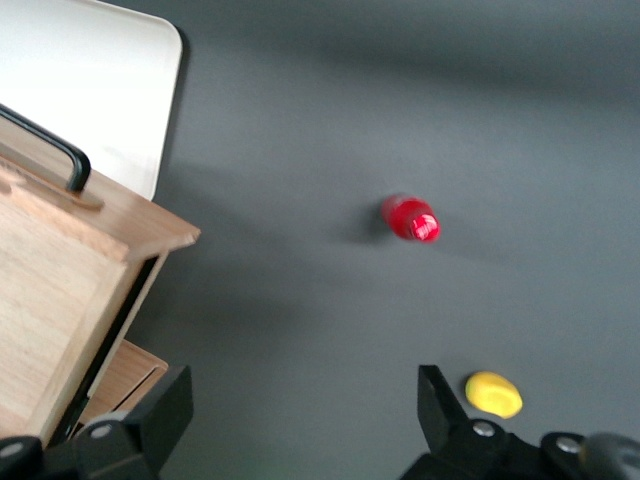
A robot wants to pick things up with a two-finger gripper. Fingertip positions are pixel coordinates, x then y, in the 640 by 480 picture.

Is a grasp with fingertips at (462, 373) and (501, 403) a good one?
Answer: No

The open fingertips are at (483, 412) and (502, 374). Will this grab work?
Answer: Yes

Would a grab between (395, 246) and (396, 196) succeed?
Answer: No

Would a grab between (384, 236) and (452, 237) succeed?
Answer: Yes

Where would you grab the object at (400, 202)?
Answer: [[386, 241], [454, 224]]

